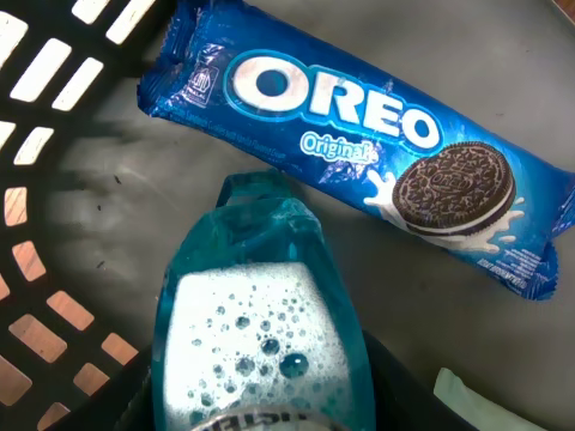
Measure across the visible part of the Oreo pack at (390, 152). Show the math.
Real size ~ 19.0 cm
Endpoints: (164, 42), (557, 234)
Size in pixels = sqrt((557 - 164)**2 + (234 - 42)**2) = 437 px
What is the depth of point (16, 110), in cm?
13.6
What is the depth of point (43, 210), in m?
0.18
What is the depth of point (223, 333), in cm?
6.8
